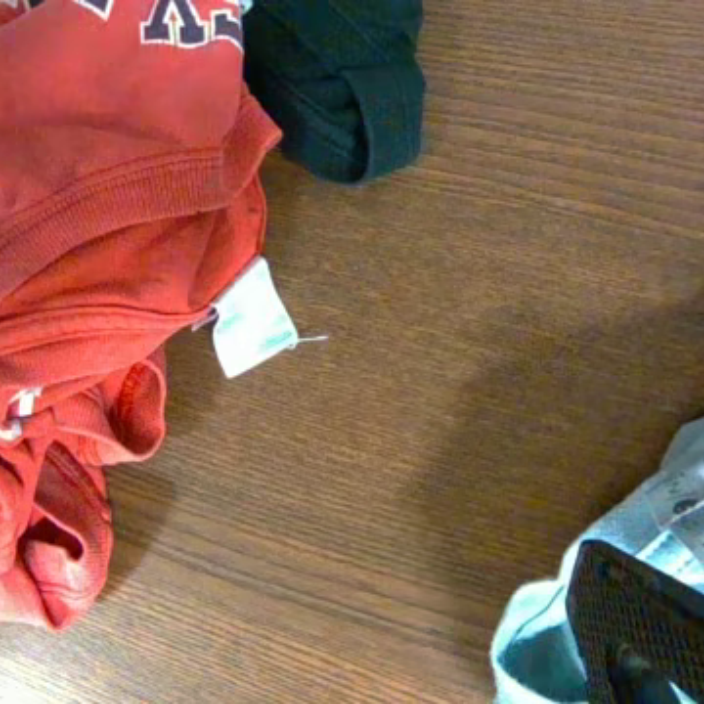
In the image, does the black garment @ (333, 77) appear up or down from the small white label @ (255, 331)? Up.
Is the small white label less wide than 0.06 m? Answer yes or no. Yes.
